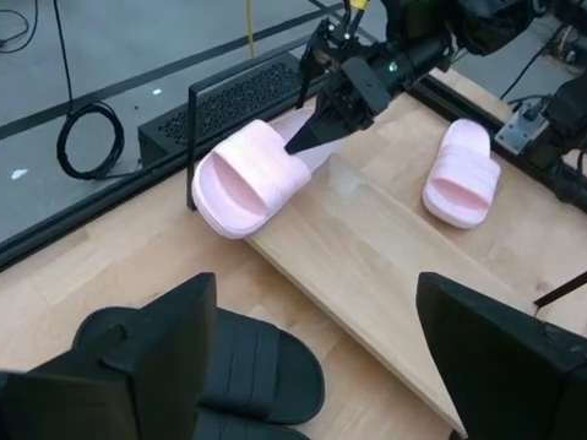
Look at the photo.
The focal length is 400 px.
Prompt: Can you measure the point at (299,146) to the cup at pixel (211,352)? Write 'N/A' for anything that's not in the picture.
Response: N/A

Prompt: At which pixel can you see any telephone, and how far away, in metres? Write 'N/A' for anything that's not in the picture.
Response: N/A

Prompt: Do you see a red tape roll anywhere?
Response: No.

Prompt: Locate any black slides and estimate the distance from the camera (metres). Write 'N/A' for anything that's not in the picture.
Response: (245,374), 0.35m

